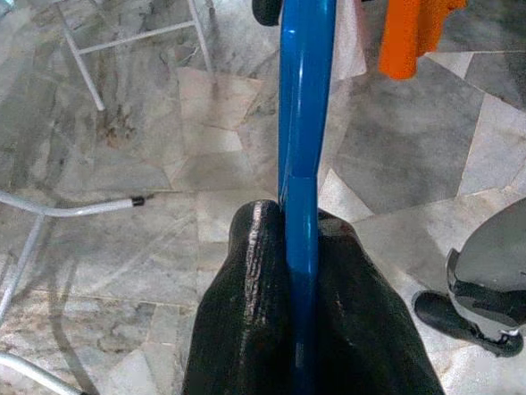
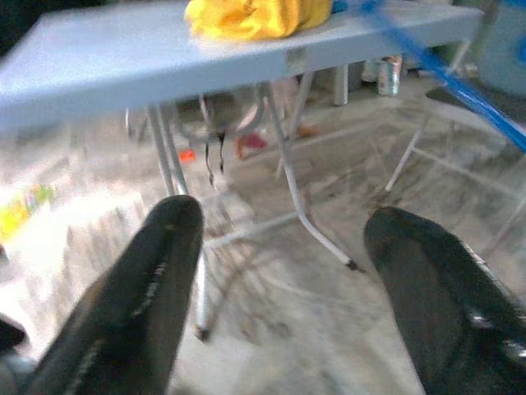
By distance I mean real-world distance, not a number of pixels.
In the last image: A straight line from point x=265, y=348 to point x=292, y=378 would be 0.099m long.
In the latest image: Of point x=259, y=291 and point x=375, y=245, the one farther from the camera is point x=259, y=291.
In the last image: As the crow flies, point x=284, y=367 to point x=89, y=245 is 0.843m.
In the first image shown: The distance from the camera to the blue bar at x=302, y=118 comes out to 0.069m.
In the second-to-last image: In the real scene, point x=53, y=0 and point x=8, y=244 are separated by 0.680m, point to point.
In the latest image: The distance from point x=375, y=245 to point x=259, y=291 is 0.952m.
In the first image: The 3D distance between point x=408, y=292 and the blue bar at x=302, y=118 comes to 0.788m.
